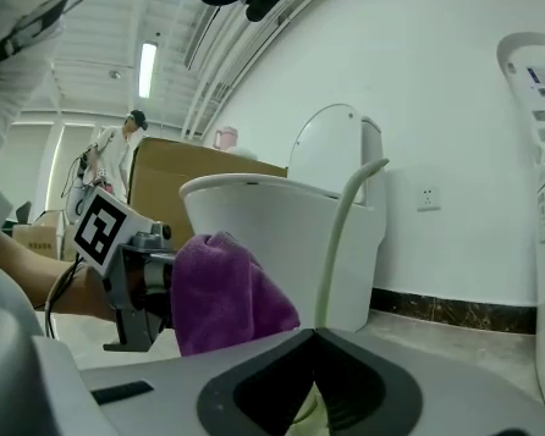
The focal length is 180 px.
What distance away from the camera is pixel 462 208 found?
1.327 feet

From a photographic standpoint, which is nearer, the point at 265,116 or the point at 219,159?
the point at 219,159

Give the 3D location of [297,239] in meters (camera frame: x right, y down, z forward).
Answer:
(0.049, 0.043, 0.358)

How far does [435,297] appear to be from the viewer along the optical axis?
442 mm

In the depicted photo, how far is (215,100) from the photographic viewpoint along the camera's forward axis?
313.0 centimetres

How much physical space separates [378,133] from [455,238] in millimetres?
466

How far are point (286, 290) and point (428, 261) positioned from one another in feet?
1.756

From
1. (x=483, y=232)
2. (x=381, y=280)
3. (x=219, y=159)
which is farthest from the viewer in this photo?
(x=219, y=159)

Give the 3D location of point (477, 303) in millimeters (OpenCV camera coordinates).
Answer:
(635, 259, 316)

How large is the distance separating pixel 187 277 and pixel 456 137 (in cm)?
82.9

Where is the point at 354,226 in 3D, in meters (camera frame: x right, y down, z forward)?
(0.217, 0.020, 0.453)

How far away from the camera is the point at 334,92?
0.965 metres

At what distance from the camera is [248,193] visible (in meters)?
0.326

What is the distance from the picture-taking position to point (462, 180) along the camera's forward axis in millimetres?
409

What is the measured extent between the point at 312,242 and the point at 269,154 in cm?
130.2

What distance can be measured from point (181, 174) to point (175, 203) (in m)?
0.109

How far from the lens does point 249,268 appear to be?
169mm

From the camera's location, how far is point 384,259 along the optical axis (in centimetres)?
63.9

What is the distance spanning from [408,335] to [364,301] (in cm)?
18.6

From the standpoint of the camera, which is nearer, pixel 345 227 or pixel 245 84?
pixel 345 227

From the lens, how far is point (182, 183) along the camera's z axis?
2.222 feet

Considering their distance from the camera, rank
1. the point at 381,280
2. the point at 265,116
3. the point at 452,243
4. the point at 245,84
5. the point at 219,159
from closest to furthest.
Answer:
the point at 452,243 < the point at 381,280 < the point at 219,159 < the point at 265,116 < the point at 245,84

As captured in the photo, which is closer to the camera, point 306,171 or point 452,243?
point 452,243
